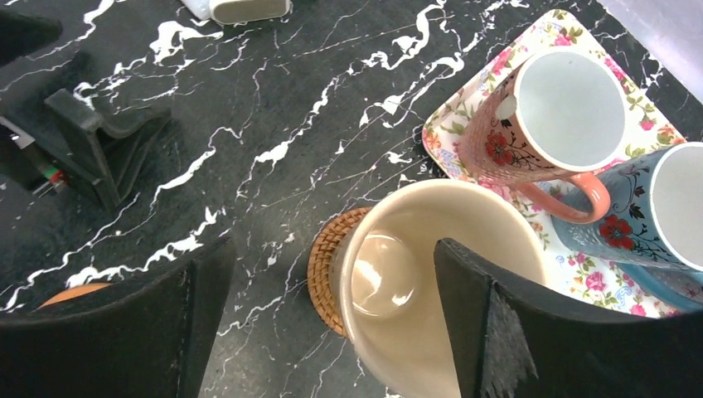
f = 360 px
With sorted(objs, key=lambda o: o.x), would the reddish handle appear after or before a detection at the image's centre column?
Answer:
after
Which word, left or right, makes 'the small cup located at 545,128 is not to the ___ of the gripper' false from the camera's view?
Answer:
right
